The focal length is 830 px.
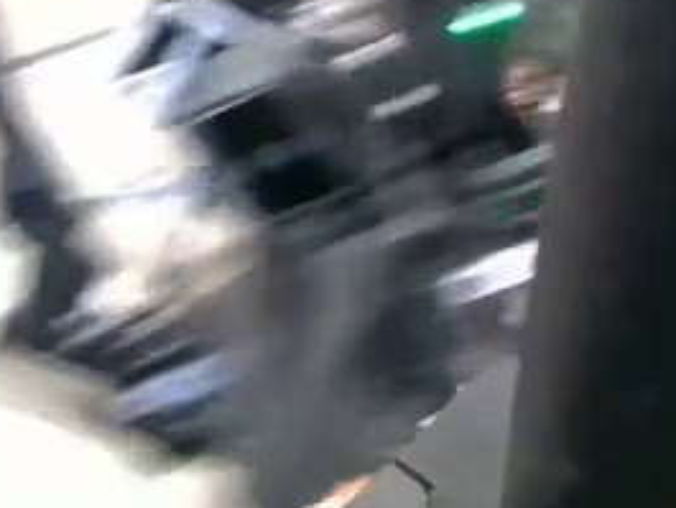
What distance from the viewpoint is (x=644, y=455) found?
0.166 feet

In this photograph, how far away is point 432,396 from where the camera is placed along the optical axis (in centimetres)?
26.8

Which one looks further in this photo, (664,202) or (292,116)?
(292,116)

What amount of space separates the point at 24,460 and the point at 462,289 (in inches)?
64.19

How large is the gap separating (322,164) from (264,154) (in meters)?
0.02

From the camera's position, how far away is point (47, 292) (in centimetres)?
65.3

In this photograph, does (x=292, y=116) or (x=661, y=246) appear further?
(x=292, y=116)

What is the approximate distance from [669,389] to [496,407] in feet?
0.13

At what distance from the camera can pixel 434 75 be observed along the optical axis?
0.31 m

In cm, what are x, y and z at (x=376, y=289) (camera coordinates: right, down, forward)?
(1.3, 1.1, 26.3)

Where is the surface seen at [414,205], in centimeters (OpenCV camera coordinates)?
(2.7, -1.6, 28.0)

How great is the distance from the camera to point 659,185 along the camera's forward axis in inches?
1.76

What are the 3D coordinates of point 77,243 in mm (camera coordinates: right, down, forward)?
(-182, -7, 641)

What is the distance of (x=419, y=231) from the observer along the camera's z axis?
26.9 cm

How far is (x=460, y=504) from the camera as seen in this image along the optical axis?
0.07 meters

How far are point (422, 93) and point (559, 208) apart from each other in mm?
259

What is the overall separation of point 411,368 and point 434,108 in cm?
10.0

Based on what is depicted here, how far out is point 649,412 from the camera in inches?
1.95

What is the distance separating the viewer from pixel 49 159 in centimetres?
62.7

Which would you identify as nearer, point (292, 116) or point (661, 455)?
point (661, 455)

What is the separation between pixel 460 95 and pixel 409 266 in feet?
0.26
